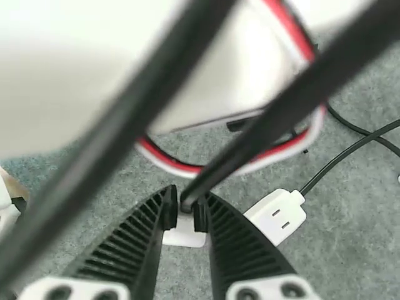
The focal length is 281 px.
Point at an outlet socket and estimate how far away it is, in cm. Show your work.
Pixel: (275, 215)
Edge pixels: (266, 196), (295, 230)
Span in pixels = √((295 - 266)² + (230 - 196)²) = 45 px
Real span ≈ 3.3 cm
Depth = focal length · real span / span in pixels = 281 · 3.3 / 45 = 20.6 cm
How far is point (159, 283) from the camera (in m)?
0.22
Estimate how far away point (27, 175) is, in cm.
21.8
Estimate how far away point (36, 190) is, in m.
0.22
